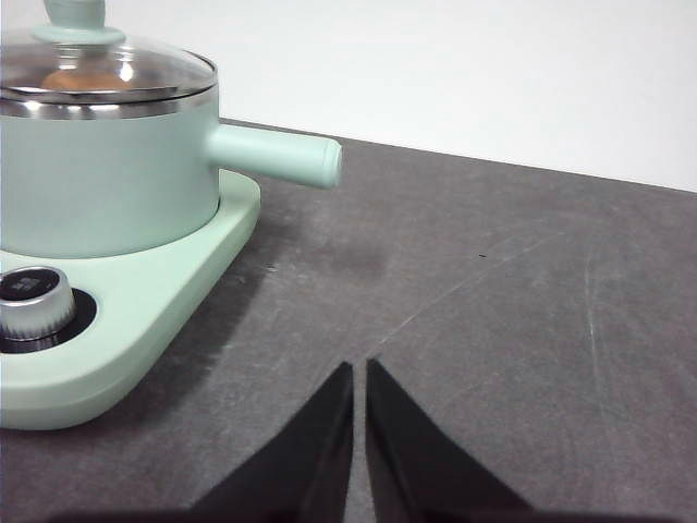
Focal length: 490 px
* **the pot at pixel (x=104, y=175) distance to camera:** 10.3 inches
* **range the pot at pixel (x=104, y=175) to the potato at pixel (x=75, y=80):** 1.9 inches
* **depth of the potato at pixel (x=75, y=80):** 9.7 inches
